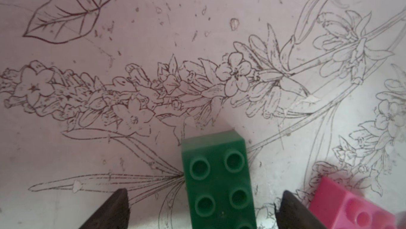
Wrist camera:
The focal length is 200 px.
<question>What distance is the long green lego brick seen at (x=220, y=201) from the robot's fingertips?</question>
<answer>0.007 m</answer>
